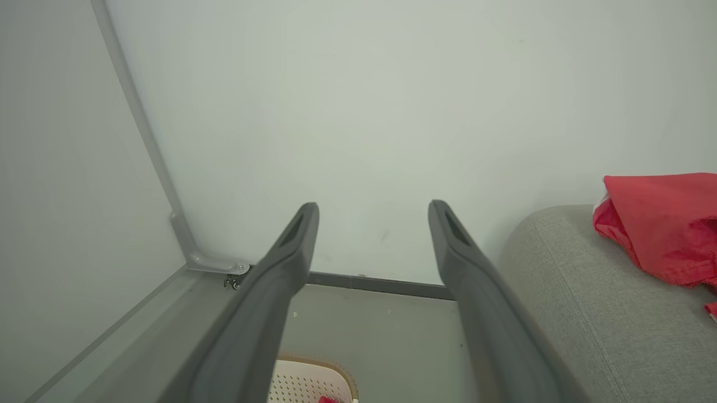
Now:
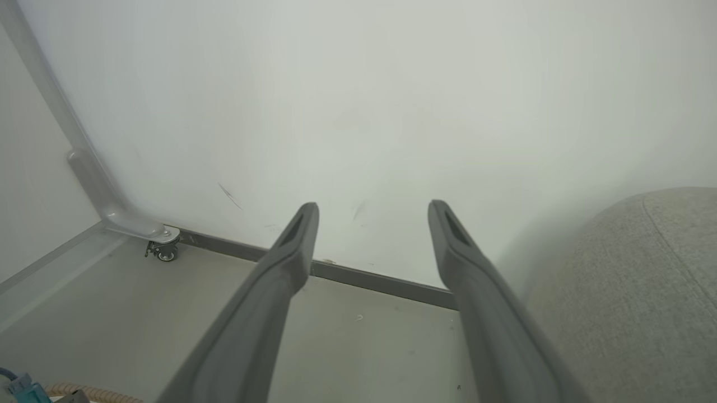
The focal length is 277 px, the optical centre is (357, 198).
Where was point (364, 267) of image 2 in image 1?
[387, 276]
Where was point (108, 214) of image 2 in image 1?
[194, 257]
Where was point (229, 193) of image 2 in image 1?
hidden
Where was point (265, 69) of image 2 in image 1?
[324, 158]
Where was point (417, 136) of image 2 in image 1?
[415, 188]
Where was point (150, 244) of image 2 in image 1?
[228, 277]
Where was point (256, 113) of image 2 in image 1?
[316, 181]
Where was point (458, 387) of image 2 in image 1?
[460, 346]
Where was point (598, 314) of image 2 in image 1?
[514, 269]
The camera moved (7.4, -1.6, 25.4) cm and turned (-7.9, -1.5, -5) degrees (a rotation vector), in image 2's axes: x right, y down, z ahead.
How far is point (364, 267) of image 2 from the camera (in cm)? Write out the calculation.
Same point in image 1: (387, 276)
Lens distortion: small
With the camera's turn undone = (387, 276) rotated by (7.9, 1.5, 5) degrees = (388, 239)
Shift in y = 239 - 267 = -28 px
Pixels from centre = 239 - 198 = 41 px
Depth = (focal length * move down - pixels from centre * move ahead) / shift = (277 * (-1.6) - 41 * 25.4) / (-28) = (-443.2 - 1041.4) / (-28) = -1484.6 / (-28) = 53.0 cm
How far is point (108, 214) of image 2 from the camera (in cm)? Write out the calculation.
Same point in image 1: (194, 257)
Lens distortion: too large to triangulate
Depth: about 60.0 cm
